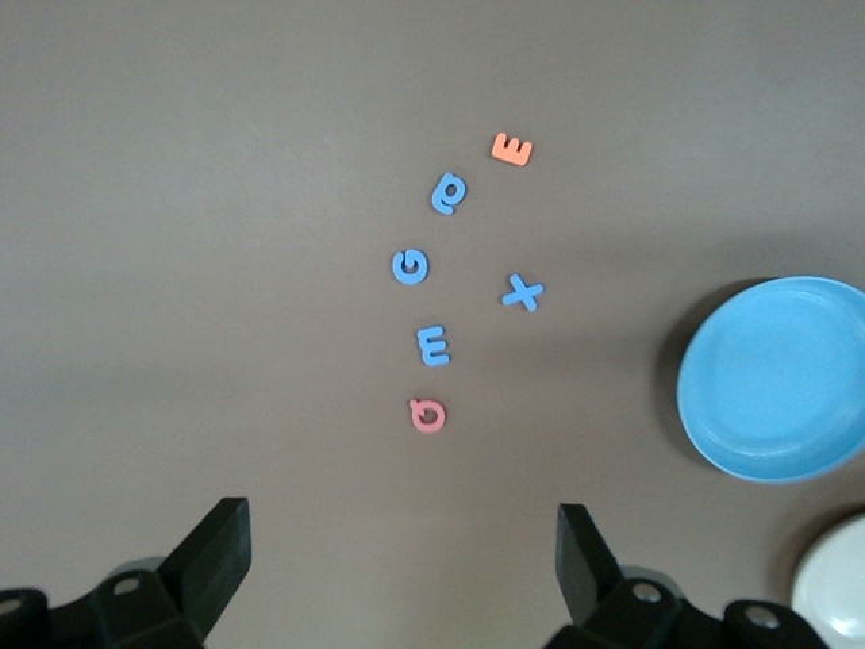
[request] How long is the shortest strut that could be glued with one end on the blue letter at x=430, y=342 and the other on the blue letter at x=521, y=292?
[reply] approximately 2.4 inches
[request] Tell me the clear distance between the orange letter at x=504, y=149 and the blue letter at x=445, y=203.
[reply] approximately 1.4 inches
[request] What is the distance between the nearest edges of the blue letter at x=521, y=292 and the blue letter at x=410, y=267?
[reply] approximately 2.8 inches
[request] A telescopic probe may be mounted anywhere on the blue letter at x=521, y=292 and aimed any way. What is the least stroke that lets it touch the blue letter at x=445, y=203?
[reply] approximately 3.1 inches
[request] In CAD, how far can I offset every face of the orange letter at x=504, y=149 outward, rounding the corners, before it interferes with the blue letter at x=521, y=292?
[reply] approximately 3.8 inches
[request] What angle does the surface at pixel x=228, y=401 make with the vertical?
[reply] approximately 90 degrees
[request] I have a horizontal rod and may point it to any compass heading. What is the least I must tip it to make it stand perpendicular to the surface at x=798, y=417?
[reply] approximately 88 degrees
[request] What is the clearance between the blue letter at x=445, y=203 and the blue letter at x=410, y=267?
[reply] approximately 1.6 inches
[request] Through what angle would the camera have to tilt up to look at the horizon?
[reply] approximately 77 degrees
